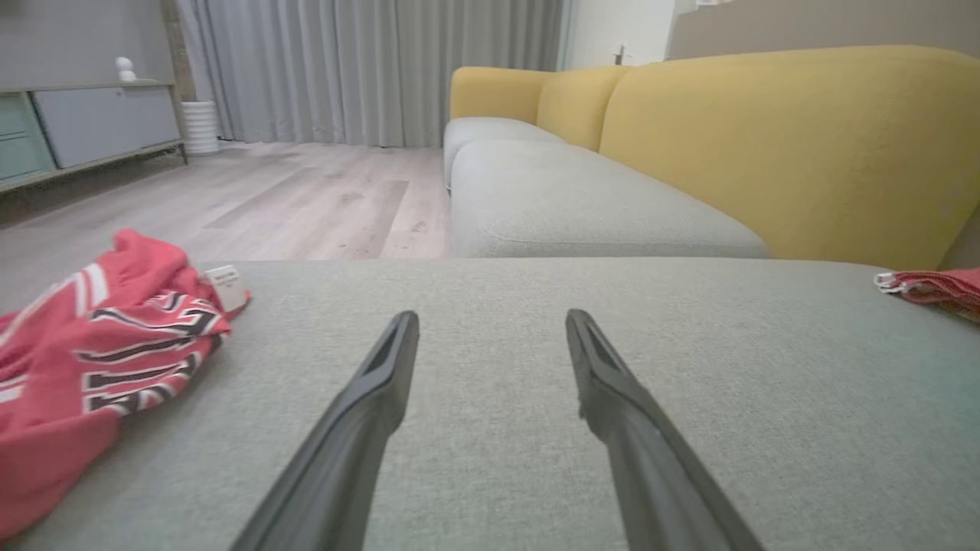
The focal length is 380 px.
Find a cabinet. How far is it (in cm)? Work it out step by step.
Pixel: (77, 123)
Edges: (99, 87), (116, 156)
Size in the image = √((116 − 99)² + (156 − 87)²) = 71 px
Actual size ≈ 32.0 cm
Distance = focal length × actual size / size in the image = 380 × 32.0 / 71 = 171.3 cm
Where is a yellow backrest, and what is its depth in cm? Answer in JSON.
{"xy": [766, 138], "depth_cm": 73.7}
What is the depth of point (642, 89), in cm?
123.9
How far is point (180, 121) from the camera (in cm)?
228.9
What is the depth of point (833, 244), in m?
0.63
